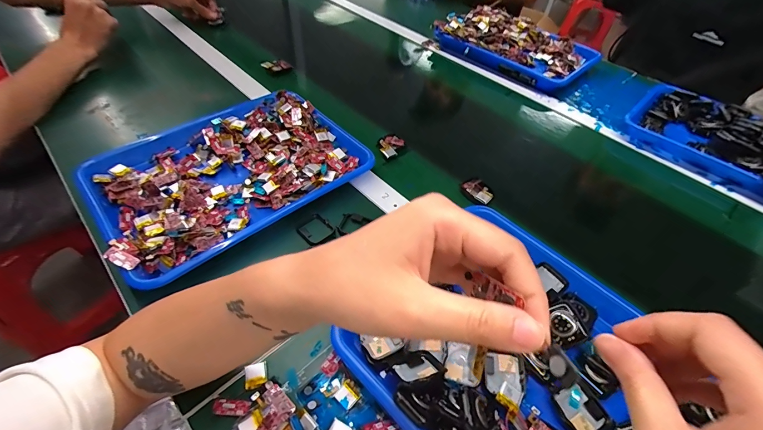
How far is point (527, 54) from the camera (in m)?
0.770
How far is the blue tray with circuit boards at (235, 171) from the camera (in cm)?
47.7
